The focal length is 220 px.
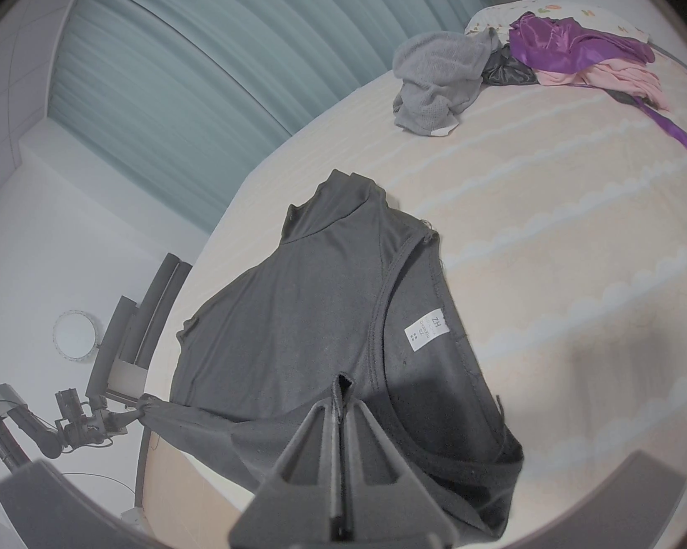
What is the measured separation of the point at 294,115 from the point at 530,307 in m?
1.643

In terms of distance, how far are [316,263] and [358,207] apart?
9.0 cm

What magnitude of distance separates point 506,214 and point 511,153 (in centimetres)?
9.1

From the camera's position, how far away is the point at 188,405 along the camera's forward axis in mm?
286

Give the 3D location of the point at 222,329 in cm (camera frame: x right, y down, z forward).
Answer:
(-21.4, 9.5, 34.0)

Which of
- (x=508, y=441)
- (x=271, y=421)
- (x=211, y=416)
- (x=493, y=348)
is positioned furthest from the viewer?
(x=211, y=416)

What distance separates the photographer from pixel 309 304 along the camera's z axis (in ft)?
0.766

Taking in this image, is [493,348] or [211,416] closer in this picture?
[493,348]

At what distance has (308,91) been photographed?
1.121 m

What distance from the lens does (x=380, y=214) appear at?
0.705 feet

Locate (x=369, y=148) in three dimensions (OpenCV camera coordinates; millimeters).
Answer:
(50, -235, 374)

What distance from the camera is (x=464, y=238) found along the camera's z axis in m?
0.173

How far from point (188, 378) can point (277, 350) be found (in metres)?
0.282

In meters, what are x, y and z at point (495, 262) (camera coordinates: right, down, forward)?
(0.116, -0.011, 0.146)

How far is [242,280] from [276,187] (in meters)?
0.377

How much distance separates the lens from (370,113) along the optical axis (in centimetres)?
51.2

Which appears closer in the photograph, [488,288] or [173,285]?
[488,288]

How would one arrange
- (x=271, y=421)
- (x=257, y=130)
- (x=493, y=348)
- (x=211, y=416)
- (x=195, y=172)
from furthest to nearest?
(x=195, y=172) > (x=257, y=130) > (x=211, y=416) > (x=271, y=421) > (x=493, y=348)

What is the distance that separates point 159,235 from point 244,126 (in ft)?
4.925

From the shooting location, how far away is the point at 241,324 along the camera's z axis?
12.03 inches

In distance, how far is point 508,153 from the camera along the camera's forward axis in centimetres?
18.3

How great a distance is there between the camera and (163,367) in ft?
1.676

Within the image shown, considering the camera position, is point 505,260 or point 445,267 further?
point 445,267
